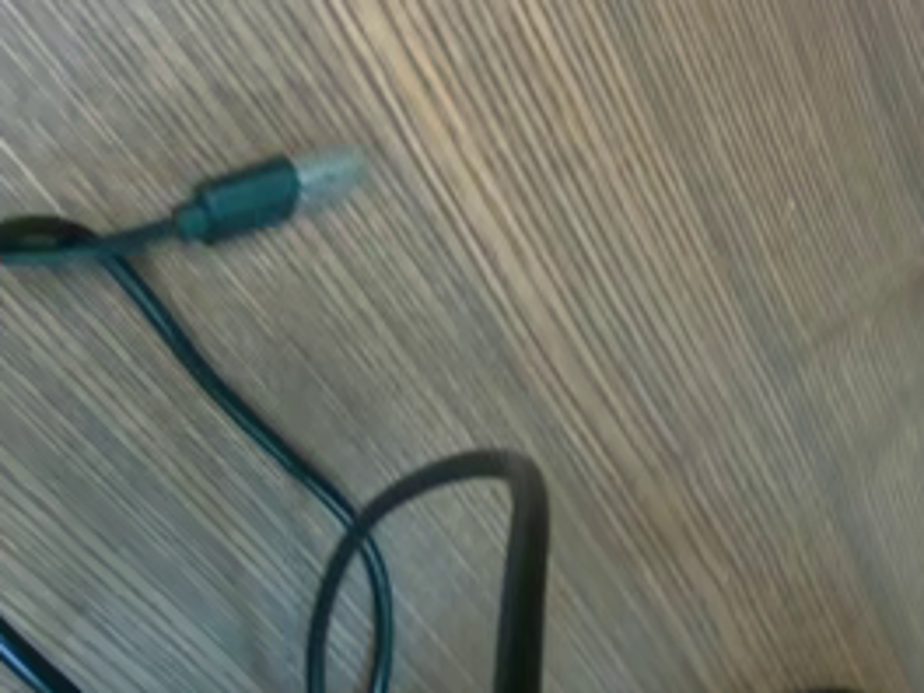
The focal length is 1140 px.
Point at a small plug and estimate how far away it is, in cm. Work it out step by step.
Location: (239, 204)
Endpoints: (175, 225), (361, 163)
Size in the image = √((361 - 175)² + (225 - 163)²) = 196 px
Physical size ≈ 3.6 cm
Distance = focal length · physical size / size in the image = 1140 · 3.6 / 196 = 20.9 cm
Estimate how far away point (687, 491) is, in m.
0.27
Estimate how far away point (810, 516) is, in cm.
29.1
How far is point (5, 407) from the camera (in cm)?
19.4
